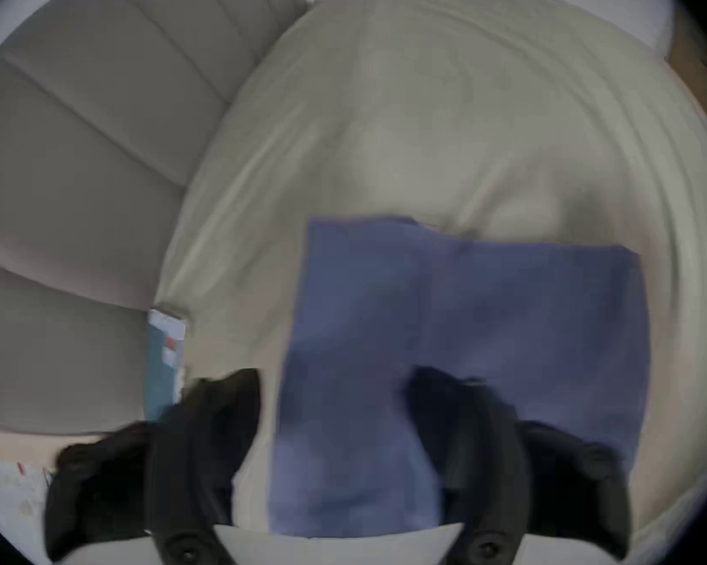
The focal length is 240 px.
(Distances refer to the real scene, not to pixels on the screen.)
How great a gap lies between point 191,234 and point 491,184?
0.28 meters

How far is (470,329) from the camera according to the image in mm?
131

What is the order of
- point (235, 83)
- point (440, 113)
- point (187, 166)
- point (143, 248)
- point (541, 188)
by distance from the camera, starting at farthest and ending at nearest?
point (235, 83)
point (187, 166)
point (143, 248)
point (440, 113)
point (541, 188)

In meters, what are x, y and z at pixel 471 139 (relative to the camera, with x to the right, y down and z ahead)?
(0.095, -0.110, 0.157)

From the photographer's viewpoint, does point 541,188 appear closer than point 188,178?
Yes

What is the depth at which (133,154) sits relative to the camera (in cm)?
16.7

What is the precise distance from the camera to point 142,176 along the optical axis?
186 mm

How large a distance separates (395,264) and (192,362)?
0.617ft

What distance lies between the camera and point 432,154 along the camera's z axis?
0.16 meters

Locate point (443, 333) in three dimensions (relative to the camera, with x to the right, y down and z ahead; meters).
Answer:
(0.053, 0.030, 0.135)

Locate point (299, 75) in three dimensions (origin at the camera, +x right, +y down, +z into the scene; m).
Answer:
(-0.066, -0.273, 0.240)

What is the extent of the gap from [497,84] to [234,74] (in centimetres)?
38.0

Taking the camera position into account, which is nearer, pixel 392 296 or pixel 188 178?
pixel 392 296

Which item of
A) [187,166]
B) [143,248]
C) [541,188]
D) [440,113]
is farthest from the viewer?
[187,166]

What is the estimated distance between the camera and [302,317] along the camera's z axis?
15.9cm

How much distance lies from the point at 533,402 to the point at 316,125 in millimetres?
280

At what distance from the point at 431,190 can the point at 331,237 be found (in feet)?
0.25

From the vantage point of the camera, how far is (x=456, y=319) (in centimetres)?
13.4

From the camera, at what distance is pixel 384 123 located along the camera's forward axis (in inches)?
7.13

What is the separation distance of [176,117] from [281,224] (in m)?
0.23

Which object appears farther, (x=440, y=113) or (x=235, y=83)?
(x=235, y=83)

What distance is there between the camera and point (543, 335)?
116mm

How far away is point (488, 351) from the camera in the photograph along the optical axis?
0.12 m
